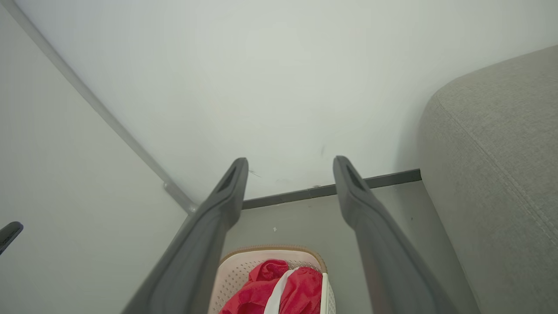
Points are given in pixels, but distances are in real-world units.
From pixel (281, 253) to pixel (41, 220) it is 588 mm.
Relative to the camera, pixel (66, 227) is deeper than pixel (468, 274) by 217 mm.
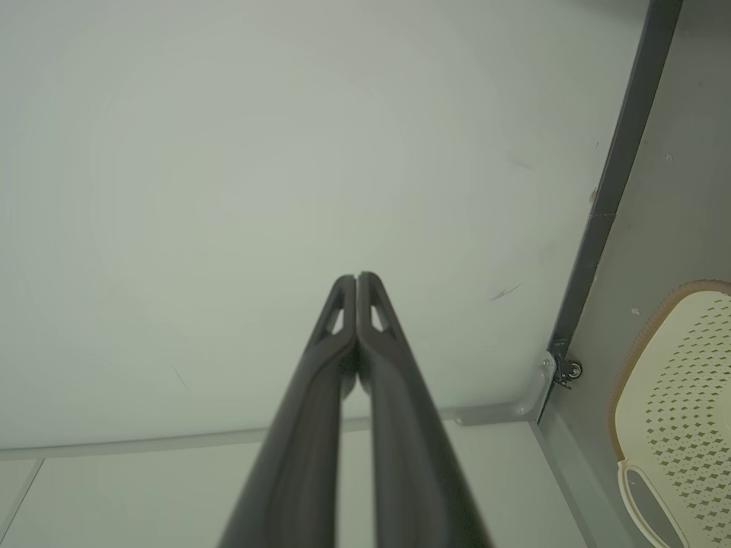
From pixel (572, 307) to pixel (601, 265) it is 107 mm.
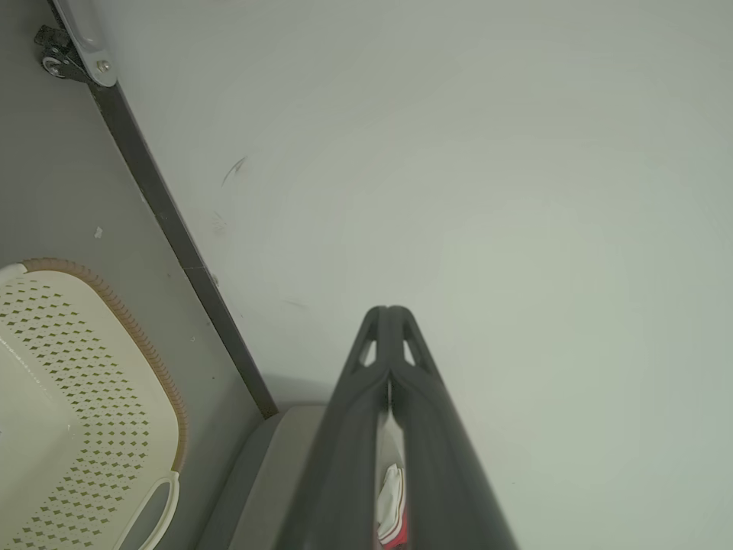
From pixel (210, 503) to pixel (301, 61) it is 721 mm.
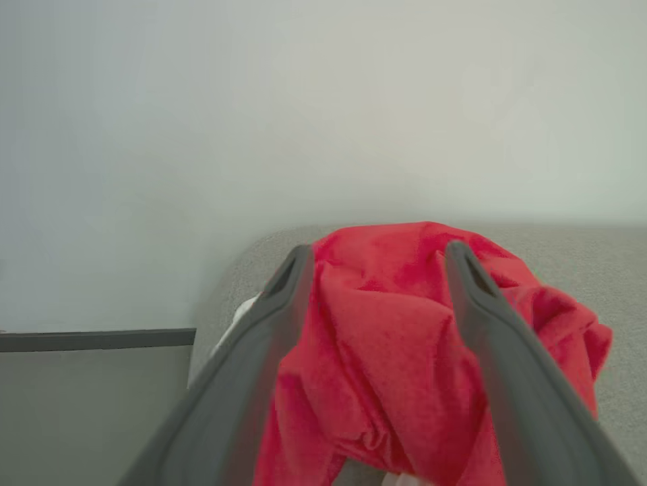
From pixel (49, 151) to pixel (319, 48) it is 263 mm.
